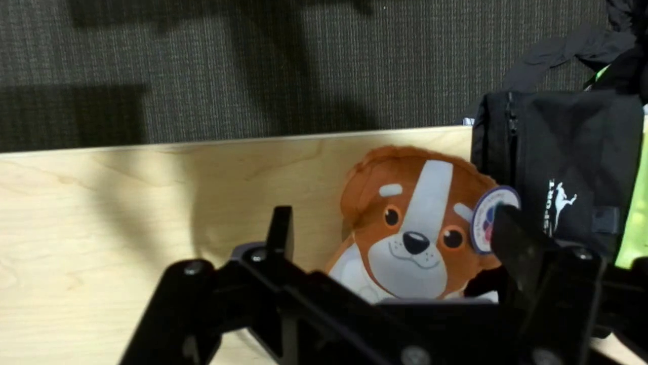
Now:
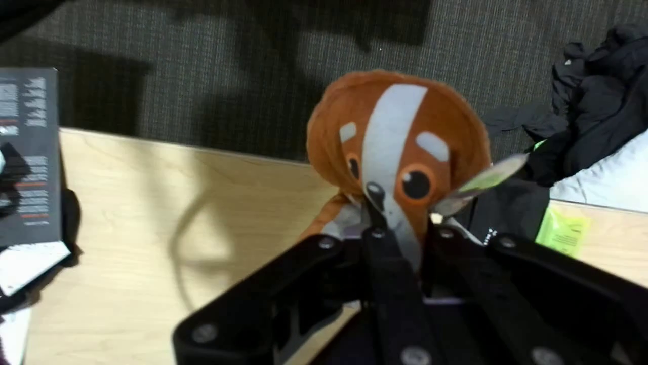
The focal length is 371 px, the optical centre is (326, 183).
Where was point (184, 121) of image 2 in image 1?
[190, 137]
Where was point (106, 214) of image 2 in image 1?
[2, 261]
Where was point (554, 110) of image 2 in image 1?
[612, 27]
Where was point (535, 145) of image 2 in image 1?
[597, 74]
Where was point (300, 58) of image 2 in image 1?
[297, 40]
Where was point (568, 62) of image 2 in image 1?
out of view
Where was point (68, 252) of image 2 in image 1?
out of view
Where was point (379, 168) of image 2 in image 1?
moved
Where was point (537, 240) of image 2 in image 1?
[636, 185]
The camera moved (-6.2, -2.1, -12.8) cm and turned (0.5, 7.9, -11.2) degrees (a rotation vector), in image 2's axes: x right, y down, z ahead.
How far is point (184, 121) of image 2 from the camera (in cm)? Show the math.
Same point in image 1: (190, 137)
Lens distortion: small
Corrected for the turn = (190, 137) rotated by (-0.5, -7.9, 11.2) degrees = (141, 105)
Parallax in x = 141 - 184 = -43 px
Pixels from centre = 141 - 326 = -185 px
Depth = (focal length * move right - pixels from centre * move ahead) / parallax = (371 * (-6.2) - (-185) * (-12.8)) / (-43) = (-2300.2 - 2368) / (-43) = -4668.2 / (-43) = 108.6 cm
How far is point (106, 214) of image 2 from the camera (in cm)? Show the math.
Same point in image 1: (2, 261)
Lens distortion: small
Corrected for the turn = (2, 261) rotated by (-0.5, -7.9, 11.2) degrees = (-113, 197)
Parallax in x = -113 - 106 = -219 px
Pixels from centre = -113 - 326 = -439 px
Depth = (focal length * move right - pixels from centre * move ahead) / parallax = (371 * (-6.2) - (-439) * (-12.8)) / (-219) = (-2300.2 - 5619.2) / (-219) = -7919.4 / (-219) = 36.2 cm
